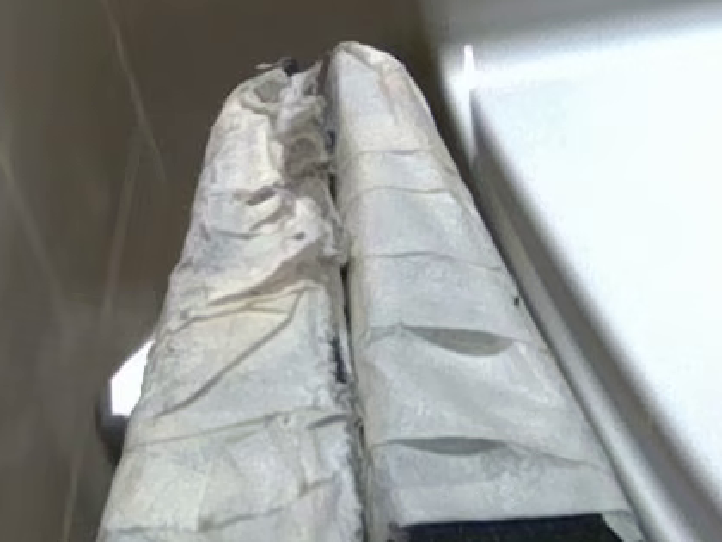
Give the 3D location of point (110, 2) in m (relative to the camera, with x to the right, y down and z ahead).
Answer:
(-0.225, -0.241, 0.957)

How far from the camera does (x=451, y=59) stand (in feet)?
2.46

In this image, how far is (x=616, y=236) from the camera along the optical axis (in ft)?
1.94

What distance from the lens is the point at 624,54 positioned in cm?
69.1

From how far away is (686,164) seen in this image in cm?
62.1

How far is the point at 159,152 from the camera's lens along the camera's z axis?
1060 mm

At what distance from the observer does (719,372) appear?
511 millimetres

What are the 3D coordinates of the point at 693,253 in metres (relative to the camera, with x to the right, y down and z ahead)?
(0.159, -0.010, 0.567)

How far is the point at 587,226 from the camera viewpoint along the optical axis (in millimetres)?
599

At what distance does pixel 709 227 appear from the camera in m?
0.58

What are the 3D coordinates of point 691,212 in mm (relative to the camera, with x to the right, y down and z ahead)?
(166, -32, 591)

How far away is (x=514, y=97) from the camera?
693 mm
